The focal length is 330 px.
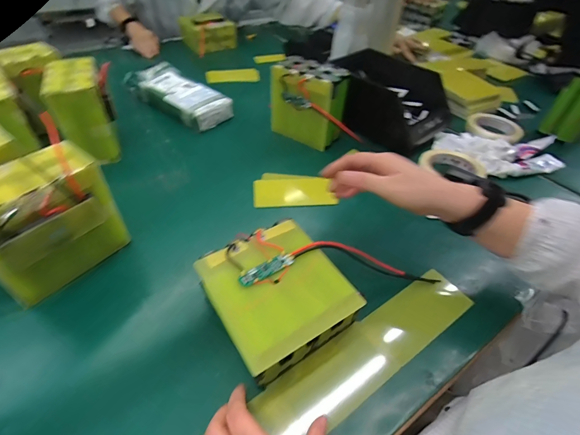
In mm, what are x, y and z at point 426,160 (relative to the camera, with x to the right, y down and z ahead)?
(256, -106, 610)

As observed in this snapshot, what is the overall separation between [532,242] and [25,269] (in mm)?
556

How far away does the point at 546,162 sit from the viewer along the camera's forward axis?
0.647 meters

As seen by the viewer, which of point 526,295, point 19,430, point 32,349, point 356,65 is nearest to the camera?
point 19,430

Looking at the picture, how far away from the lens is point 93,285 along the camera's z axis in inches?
17.31

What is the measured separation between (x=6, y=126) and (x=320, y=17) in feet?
3.111

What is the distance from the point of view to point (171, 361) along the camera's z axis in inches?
14.57

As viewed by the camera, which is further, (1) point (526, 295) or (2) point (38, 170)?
(1) point (526, 295)

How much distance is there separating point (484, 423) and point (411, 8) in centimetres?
159.9

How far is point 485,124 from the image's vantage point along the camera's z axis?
77.5 cm

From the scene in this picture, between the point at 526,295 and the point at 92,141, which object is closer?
the point at 526,295

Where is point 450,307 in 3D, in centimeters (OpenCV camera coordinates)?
(20.9, 11.7, 42.6)

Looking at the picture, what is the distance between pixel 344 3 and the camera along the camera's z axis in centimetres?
68.2

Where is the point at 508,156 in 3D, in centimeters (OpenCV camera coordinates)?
(43.1, -12.1, 64.3)

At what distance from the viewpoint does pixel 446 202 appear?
34.4 cm

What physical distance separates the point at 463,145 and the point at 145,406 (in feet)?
2.258

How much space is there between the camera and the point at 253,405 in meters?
0.338

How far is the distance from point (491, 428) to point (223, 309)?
0.239 meters

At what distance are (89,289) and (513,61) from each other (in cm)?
142.3

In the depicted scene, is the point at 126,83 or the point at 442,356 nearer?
the point at 442,356

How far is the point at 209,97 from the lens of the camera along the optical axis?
2.285 ft

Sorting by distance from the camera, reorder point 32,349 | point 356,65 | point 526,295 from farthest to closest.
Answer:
point 356,65
point 526,295
point 32,349

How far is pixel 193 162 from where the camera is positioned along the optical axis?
0.607m
